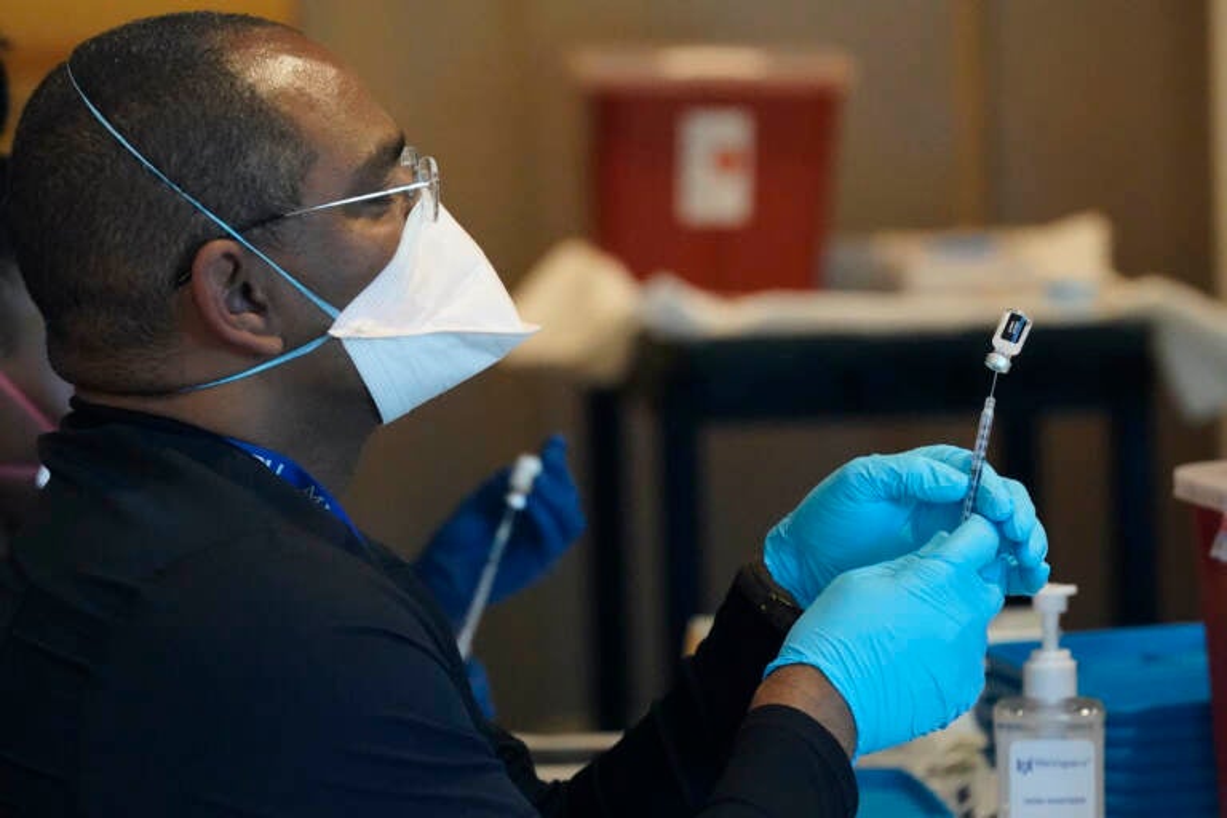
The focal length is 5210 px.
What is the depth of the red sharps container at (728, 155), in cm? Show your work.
Endpoints: (573, 74), (851, 74)
True size ~ 26.7 cm
Apparent size = 851 - 573 = 278 px
Depth = focal length * true size / apparent size = 5210 * 26.7 / 278 = 500.4 cm
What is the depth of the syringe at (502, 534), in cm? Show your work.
Endpoints: (533, 453), (459, 652)
True size ~ 14.4 cm
Apparent size = sqrt((533 - 459)**2 + (652 - 453)**2) = 212 px
Depth = focal length * true size / apparent size = 5210 * 14.4 / 212 = 353.9 cm
